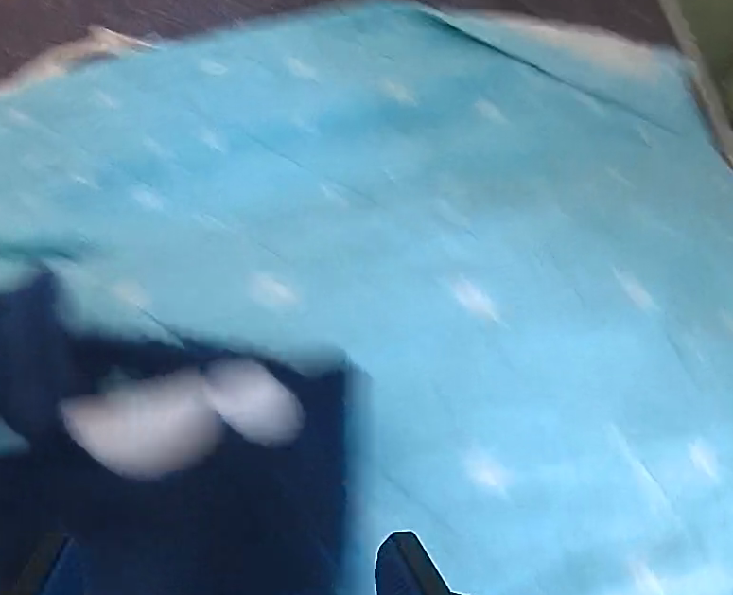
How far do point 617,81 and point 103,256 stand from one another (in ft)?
1.96

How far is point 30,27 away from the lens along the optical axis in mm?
662

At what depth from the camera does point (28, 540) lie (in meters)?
0.17

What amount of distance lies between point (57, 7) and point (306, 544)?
805mm

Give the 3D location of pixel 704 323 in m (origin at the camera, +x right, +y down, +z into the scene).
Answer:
(0.242, 0.007, 0.365)

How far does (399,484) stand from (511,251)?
0.672ft

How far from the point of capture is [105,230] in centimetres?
51.0

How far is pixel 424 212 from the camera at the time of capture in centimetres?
43.9

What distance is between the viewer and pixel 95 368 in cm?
24.5

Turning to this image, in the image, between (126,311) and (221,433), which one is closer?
(221,433)

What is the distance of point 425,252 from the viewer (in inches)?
14.65

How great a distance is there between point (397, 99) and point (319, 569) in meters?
0.52

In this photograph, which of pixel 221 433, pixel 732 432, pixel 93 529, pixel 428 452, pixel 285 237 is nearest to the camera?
pixel 93 529

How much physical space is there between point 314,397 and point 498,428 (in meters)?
0.09

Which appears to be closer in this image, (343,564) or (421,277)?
(343,564)

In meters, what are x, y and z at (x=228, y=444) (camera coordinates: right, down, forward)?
(-0.052, 0.055, 0.210)

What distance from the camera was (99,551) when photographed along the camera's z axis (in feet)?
0.56

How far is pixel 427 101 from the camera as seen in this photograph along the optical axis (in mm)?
598

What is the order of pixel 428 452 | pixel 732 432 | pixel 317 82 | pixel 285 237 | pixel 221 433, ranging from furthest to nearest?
pixel 317 82
pixel 285 237
pixel 732 432
pixel 428 452
pixel 221 433

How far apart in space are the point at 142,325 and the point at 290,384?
117 mm

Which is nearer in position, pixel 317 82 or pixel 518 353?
pixel 518 353

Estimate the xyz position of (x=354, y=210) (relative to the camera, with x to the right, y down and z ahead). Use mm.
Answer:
(-8, -67, 449)

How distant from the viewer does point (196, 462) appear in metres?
0.20
